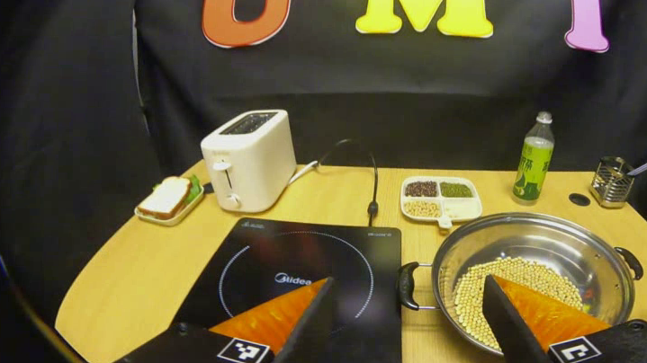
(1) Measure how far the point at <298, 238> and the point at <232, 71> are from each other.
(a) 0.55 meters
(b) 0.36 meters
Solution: a
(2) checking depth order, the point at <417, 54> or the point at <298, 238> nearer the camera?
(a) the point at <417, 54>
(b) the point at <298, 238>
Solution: b
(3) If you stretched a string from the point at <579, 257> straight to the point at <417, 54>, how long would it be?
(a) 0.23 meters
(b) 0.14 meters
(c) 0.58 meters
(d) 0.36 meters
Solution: c
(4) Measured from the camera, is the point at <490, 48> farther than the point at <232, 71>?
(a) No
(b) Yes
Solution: a
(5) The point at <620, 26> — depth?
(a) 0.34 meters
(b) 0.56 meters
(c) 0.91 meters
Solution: a
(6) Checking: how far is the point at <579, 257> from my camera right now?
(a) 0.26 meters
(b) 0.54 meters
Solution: a
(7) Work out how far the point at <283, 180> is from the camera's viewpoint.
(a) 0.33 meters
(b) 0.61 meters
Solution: b
